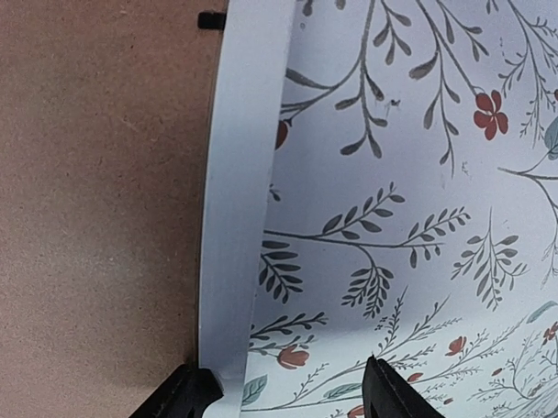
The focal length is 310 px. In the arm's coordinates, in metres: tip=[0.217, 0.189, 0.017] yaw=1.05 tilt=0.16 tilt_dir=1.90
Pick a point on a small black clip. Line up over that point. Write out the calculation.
Small black clip: pixel (208, 20)
Going straight down, the gripper lands at: (276, 348)
Gap right in the image ≈ -0.014 m
Gap up in the image ≈ 0.104 m
Image right, in the arm's axes = (cos(yaw), sin(yaw)) = (cos(1.05), sin(1.05)) = (0.498, 0.867)
Image up, in the arm's axes = (-sin(yaw), cos(yaw)) = (-0.867, 0.498)
Move = gap right × image right + gap up × image up = -0.014 × (0.498, 0.867) + 0.104 × (-0.867, 0.498) = (-0.097, 0.040) m
Target = tip + move = (0.217, 0.189) + (-0.097, 0.040) = (0.120, 0.229) m
Length of the move = √((-0.097)² + 0.040²) = 0.105 m
Lined up to begin with (within 0.02 m)? 0.105 ≥ 0.02, so no
